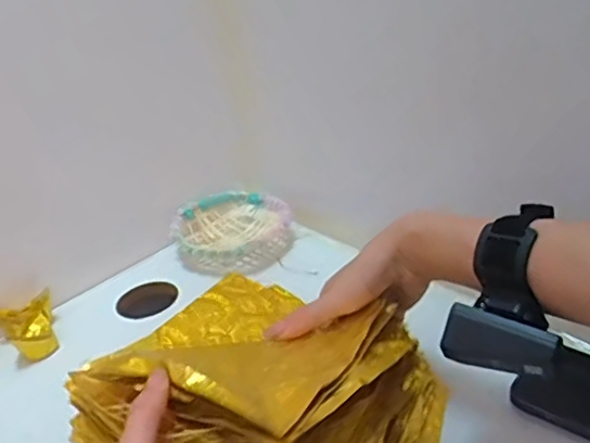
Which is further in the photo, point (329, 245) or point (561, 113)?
point (329, 245)

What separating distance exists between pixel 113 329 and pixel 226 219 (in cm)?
18.4

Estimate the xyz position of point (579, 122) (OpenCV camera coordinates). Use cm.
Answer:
(18.3, -6.4, 39.2)

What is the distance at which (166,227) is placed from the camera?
71.1 cm

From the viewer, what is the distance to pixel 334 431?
1.219 feet

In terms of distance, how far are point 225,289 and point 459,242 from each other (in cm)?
17.6

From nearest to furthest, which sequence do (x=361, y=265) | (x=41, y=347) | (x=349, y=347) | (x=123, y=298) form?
(x=349, y=347)
(x=361, y=265)
(x=41, y=347)
(x=123, y=298)

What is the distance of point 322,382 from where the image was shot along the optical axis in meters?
0.36

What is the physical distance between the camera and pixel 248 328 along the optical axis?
0.45 meters

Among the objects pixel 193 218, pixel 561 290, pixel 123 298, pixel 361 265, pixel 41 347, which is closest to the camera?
pixel 561 290

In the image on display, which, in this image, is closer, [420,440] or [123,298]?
[420,440]

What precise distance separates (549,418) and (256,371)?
0.701 feet

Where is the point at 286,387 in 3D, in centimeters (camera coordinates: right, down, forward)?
(-0.4, 9.3, 36.2)

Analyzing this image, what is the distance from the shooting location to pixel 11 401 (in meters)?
0.57

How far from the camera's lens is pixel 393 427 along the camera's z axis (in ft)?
1.34

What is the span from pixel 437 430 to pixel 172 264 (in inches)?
13.71

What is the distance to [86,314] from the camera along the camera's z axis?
0.64 m

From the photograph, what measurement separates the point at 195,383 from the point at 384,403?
0.433ft

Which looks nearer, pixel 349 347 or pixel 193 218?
pixel 349 347

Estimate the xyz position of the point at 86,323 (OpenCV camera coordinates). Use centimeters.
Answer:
(-19.6, 9.6, 63.0)

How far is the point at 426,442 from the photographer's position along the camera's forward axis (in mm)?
432

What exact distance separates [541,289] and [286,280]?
0.33 meters

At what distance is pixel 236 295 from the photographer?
0.47m
